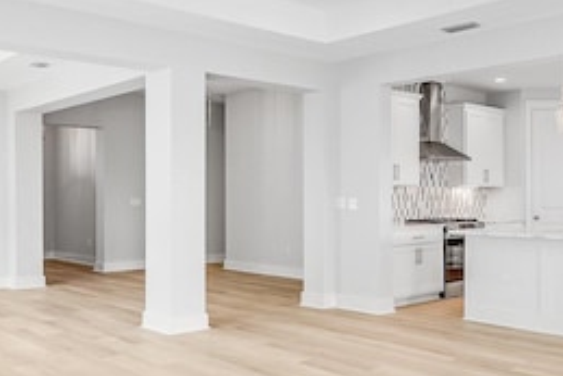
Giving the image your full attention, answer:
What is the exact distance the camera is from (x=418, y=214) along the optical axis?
28.9ft

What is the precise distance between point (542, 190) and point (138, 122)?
6.69 meters

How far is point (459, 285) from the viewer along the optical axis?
26.1 ft

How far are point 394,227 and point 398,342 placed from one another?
2.12 m

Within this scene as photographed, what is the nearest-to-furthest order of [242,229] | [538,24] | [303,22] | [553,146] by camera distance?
[538,24] < [303,22] < [553,146] < [242,229]

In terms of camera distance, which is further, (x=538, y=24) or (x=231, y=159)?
(x=231, y=159)

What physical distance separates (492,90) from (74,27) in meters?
5.96

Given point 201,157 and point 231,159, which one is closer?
point 201,157

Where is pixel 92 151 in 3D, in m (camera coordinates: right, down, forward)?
(-3.28, -0.66, 12.57)

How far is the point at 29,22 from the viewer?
5342 millimetres

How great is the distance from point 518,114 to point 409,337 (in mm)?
4852

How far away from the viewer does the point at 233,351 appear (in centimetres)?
534

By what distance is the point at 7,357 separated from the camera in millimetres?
5401

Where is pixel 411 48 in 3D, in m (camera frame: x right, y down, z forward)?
(1.33, -1.39, 6.45)

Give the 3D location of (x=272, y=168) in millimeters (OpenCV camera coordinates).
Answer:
(-70, -303, 10453)

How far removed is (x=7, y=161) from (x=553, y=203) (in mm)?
7551

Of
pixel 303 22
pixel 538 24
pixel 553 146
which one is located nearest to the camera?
pixel 538 24

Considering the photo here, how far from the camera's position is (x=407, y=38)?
19.8ft

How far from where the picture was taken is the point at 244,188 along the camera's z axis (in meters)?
11.1

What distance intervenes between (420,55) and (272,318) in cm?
304

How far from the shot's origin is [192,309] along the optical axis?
620cm

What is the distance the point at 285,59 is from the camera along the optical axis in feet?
22.8
